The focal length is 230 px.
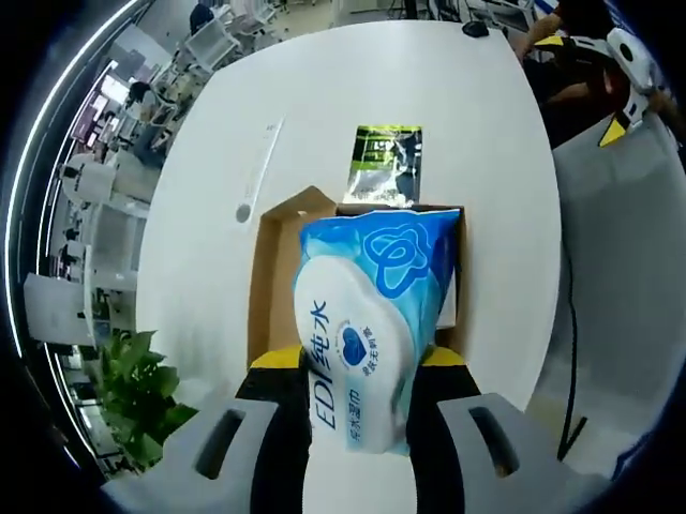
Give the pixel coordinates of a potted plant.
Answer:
[134,386]

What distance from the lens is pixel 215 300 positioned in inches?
16.41

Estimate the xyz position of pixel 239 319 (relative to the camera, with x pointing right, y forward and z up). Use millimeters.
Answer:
(-224, 392, -139)

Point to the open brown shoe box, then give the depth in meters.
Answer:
(274,290), 0.357 meters

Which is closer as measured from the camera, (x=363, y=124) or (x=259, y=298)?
(x=259, y=298)

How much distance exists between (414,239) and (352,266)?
28mm

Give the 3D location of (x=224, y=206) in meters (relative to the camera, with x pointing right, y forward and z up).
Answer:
(-0.291, 0.449, 0.097)

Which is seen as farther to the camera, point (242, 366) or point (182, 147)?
point (182, 147)

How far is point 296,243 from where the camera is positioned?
36.7 centimetres

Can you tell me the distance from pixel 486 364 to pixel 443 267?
29.3 cm

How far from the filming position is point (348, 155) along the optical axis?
38.0cm

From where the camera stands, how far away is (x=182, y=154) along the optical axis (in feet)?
1.875

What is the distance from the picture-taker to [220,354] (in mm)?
397

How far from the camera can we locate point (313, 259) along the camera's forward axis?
11.1 centimetres

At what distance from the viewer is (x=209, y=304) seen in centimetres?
42.2

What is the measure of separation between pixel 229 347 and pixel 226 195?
33.5 centimetres

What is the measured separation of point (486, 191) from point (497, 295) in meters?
0.161

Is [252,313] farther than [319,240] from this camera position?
Yes

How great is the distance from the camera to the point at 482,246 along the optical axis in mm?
298
